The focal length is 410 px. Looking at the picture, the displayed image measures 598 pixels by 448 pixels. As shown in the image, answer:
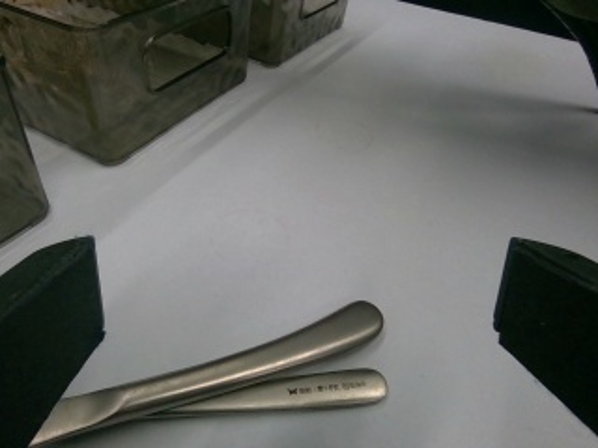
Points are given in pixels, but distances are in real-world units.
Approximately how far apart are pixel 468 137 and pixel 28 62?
28.6 centimetres

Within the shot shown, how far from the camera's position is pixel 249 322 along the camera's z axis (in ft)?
0.557

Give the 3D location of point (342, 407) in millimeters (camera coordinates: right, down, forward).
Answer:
(16, 68, 151)

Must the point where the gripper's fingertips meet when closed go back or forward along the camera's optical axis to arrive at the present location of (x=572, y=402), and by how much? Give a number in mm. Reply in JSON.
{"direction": "back", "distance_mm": 39}

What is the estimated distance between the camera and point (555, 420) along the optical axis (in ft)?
0.536

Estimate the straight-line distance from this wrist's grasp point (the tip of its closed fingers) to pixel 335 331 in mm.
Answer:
66

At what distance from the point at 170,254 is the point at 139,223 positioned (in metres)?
0.027

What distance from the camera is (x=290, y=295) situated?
0.182 m

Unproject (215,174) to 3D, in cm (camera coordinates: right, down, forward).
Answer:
(-4.9, -2.9, 23.3)

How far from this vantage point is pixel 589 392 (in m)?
0.072

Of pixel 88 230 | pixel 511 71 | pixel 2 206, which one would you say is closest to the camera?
pixel 2 206

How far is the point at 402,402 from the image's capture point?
0.516ft

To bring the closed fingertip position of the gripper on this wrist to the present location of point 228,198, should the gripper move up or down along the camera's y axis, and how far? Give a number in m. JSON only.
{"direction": "up", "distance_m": 0.021}

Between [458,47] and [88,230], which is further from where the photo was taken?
[458,47]

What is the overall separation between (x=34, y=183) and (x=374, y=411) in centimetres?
17.5

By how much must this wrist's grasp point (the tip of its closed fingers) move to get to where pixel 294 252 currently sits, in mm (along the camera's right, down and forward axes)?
(-2, 7, 87)

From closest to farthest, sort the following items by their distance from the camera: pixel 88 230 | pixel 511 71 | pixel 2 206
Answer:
pixel 2 206, pixel 88 230, pixel 511 71

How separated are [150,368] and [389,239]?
5.26 inches

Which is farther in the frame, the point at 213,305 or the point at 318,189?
the point at 318,189

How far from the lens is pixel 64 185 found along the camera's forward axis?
0.207m

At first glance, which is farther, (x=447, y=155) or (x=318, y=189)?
(x=447, y=155)

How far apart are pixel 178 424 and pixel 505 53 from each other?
0.465 meters

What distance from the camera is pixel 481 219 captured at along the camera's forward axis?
0.243m

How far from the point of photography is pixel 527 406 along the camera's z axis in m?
0.165

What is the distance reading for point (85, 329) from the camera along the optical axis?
76mm

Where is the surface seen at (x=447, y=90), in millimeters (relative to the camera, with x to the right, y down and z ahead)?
(126, -114, 358)

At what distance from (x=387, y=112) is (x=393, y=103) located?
1.8 centimetres
